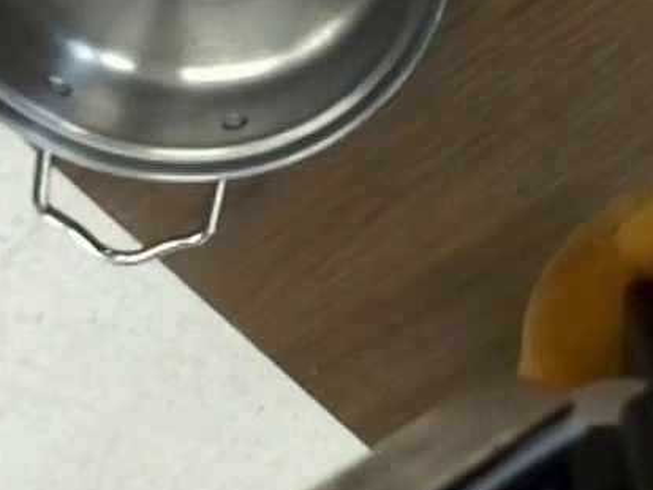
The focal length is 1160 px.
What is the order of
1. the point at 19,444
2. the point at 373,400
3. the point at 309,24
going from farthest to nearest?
the point at 19,444 > the point at 373,400 > the point at 309,24

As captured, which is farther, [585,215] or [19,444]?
[19,444]

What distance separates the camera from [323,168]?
25.8 cm

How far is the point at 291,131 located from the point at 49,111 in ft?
0.147

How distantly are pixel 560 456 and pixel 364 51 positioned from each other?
0.439 feet

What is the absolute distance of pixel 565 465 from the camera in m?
0.116

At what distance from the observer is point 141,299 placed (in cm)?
113.0

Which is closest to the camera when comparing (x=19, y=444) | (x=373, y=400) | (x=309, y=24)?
(x=309, y=24)

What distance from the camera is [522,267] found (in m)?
0.268

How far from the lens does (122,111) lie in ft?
0.773

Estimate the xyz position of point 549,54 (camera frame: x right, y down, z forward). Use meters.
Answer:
(0.047, -0.040, 0.240)

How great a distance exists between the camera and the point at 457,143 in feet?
0.827

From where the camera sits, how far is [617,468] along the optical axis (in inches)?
4.58

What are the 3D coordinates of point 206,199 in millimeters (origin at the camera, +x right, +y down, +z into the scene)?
(-25, -10, 259)

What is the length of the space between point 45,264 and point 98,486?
27.7cm

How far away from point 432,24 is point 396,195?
47 mm

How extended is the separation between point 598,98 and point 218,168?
0.081m

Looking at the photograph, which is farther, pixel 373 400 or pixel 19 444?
pixel 19 444

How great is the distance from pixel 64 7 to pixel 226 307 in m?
0.078

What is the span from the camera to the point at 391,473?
11.4cm

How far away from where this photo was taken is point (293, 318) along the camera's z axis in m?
0.280

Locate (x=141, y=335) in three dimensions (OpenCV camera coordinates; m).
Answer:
(-0.172, 0.087, 1.153)

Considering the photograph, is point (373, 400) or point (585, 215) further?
point (373, 400)
